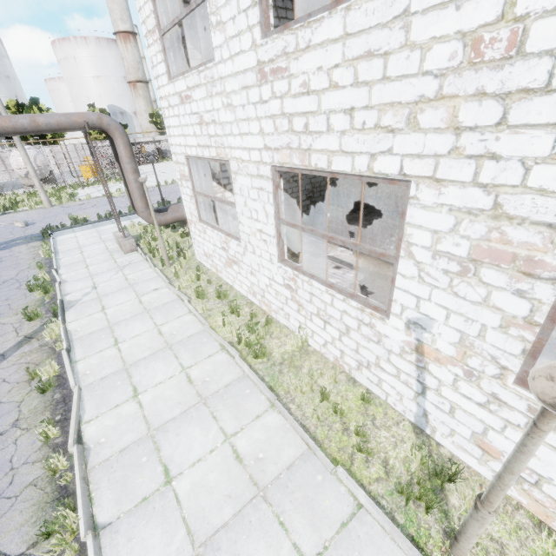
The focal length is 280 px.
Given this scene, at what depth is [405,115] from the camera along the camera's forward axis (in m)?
3.14

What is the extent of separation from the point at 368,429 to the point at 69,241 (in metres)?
16.2

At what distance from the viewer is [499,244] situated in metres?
2.86

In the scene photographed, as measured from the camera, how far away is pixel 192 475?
14.0ft

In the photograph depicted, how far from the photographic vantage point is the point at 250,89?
506 cm

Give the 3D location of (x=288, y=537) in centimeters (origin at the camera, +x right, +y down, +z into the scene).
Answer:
(14, 333, 357)

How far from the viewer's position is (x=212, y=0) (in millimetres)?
5039

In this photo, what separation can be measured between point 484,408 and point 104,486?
556cm

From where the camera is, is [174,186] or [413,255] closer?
[413,255]

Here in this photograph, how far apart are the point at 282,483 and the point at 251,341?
9.62ft

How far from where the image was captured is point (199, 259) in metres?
11.0

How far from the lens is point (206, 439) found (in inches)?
187

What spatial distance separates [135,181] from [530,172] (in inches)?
493

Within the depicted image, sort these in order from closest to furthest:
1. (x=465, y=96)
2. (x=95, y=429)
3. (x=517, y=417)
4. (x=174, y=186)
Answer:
1. (x=465, y=96)
2. (x=517, y=417)
3. (x=95, y=429)
4. (x=174, y=186)

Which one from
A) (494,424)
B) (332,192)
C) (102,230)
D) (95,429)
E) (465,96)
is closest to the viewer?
(465,96)

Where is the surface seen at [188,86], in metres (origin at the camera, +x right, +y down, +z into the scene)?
(-2.22, -4.73, 6.86)

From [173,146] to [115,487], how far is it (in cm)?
890

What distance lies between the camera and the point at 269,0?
436cm

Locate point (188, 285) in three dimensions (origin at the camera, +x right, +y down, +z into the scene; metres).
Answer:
(-3.05, 0.25, 9.44)

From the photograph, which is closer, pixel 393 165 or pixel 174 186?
pixel 393 165

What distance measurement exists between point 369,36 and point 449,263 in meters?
2.77

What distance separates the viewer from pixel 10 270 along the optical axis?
455 inches
